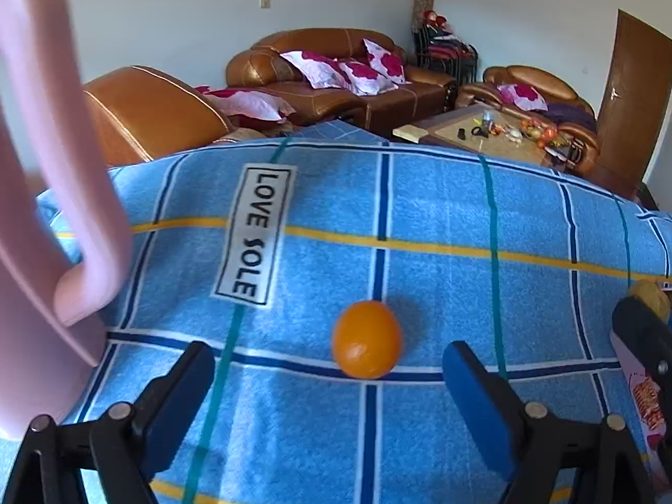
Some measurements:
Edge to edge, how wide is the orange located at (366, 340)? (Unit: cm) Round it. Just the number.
4
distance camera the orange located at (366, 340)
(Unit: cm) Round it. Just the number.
15
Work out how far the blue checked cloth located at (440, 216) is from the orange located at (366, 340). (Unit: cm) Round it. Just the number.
11
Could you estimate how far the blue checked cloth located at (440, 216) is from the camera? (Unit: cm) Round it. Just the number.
20
